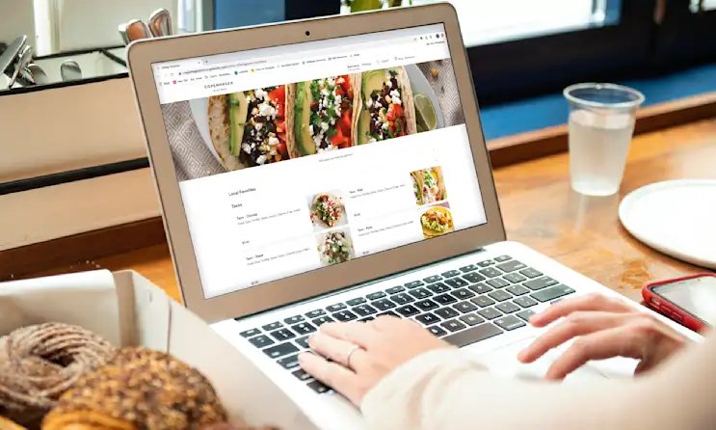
From this vantage point, how far off is the laptop keyboard, in cm?
96
how much behind the spot at [182, 180] is the clear plastic cup at pixel [599, 135]
Answer in cm.
29
Find the depth of the keyboard key at pixel [473, 335]. Answer in cm.
92
Camera-to-spot at [125, 183] range, in cm?
109
